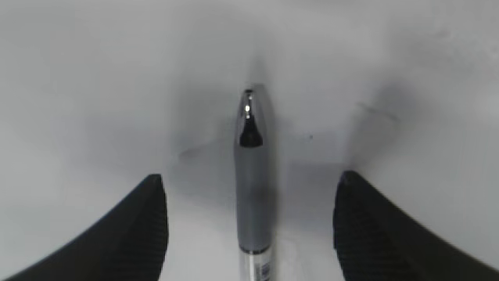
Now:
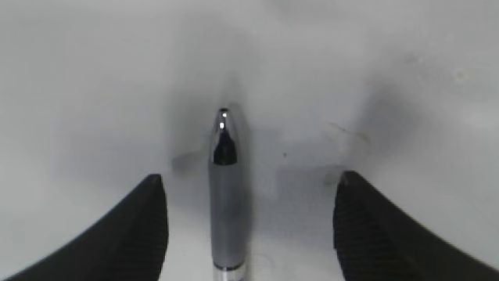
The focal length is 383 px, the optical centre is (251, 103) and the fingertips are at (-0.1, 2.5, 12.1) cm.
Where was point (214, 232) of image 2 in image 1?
[240, 214]
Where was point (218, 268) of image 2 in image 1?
[244, 251]
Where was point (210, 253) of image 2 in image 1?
[235, 235]
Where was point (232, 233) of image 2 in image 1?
[258, 216]
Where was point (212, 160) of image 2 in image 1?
[238, 143]
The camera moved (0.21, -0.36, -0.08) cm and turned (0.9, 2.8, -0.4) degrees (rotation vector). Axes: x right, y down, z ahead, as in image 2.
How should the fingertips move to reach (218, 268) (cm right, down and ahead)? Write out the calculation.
In image 1: (244, 251)
Lens distortion: small
Corrected for the turn = (244, 251) rotated by (-0.9, -2.8, 0.4) degrees = (224, 258)
Disparity in y = 258 − 268 = -10 px
Pixels from centre = 258 − 103 = 155 px
Depth = (focal length × move down − pixels from centre × move ahead) ÷ disparity = (383 × (-0.36) − 155 × (-0.08)) ÷ (-10) = (-137.88 − (-12.4)) ÷ (-10) = -125.48 ÷ (-10) = 12.5 cm
Right of the camera = (x − centre x) × depth ÷ focal length = (218 − 251) × 12.5 ÷ 383 = -1.1 cm
Down from the camera = (y − centre y) × depth ÷ focal length = (268 − 103) × 12.5 ÷ 383 = 5.4 cm
From the fingertips = (right, down, depth) − fingertips = (-1.1, 5.4, 12.5) − (-0.1, 2.5, 12.1) = (-1.0, 2.9, 0.4) cm
Between the fingers? no
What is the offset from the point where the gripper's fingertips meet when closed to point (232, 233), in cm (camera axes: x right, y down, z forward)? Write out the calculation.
In image 1: (258, 216)
Lens distortion: small
Corrected for the turn = (258, 216) rotated by (-0.9, -2.8, 0.4) degrees = (238, 223)
Disparity in y = 223 − 233 = -10 px
Pixels from centre = 223 − 103 = 120 px
Depth = (focal length × move down − pixels from centre × move ahead) ÷ disparity = (383 × (-0.36) − 120 × (-0.08)) ÷ (-10) = (-137.88 − (-9.6)) ÷ (-10) = -128.28 ÷ (-10) = 12.8 cm
Right of the camera = (x − centre x) × depth ÷ focal length = (232 − 251) × 12.8 ÷ 383 = -0.6 cm
Down from the camera = (y − centre y) × depth ÷ focal length = (233 − 103) × 12.8 ÷ 383 = 4.3 cm
From the fingertips = (right, down, depth) − fingertips = (-0.6, 4.3, 12.8) − (-0.1, 2.5, 12.1) = (-0.5, 1.8, 0.7) cm
Between the fingers? no
